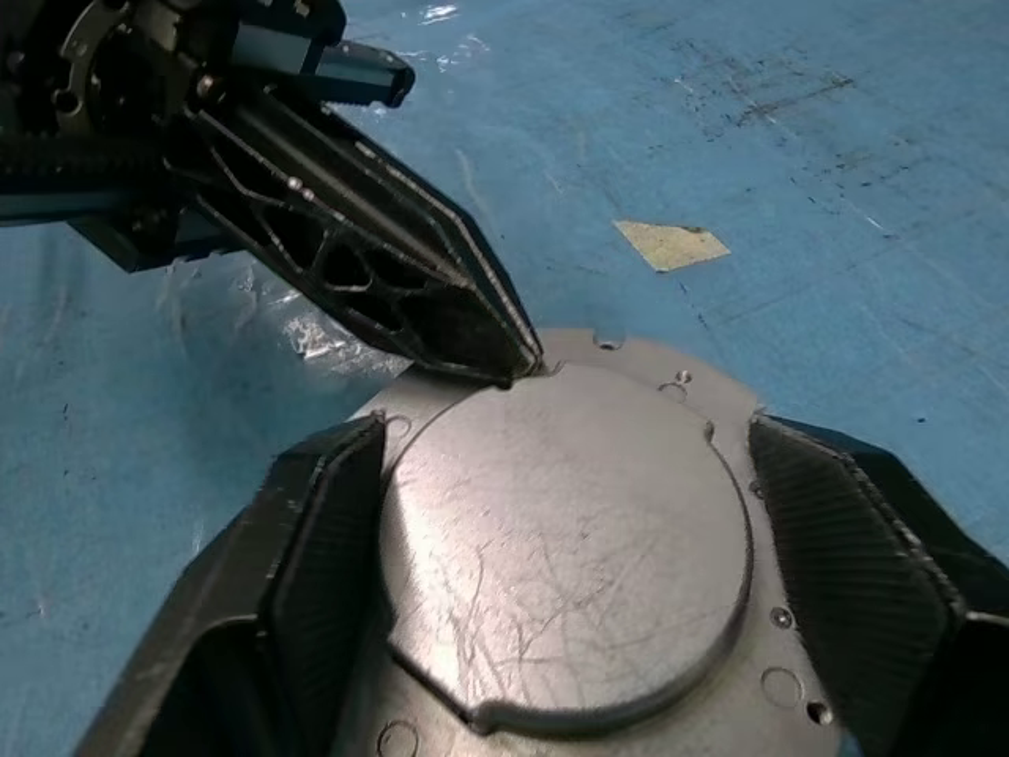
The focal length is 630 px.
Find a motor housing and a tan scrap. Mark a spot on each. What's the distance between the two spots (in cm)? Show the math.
Motor housing: at (662, 388), depth ≈ 11.1 cm
Tan scrap: at (669, 245), depth ≈ 19.1 cm
Offset across the image ≈ 4.9 cm
Depth offset = 19.1 − 11.1 = 8.0 cm
Distance = √(offset across the image² + depth offset²) = √(4.9² + 8.0²) = 9.4 cm
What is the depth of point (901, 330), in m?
0.16
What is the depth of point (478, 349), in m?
0.11
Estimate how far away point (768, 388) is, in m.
0.15
